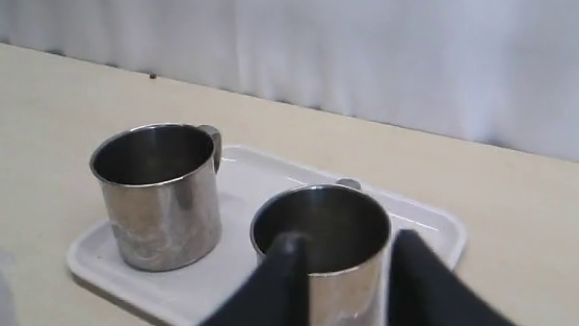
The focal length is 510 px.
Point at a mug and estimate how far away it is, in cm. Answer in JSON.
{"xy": [156, 171], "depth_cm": 40.5}
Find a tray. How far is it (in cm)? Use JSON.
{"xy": [179, 297], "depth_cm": 36.0}
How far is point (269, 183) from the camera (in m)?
0.487
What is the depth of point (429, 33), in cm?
52.5
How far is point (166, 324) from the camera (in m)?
0.337
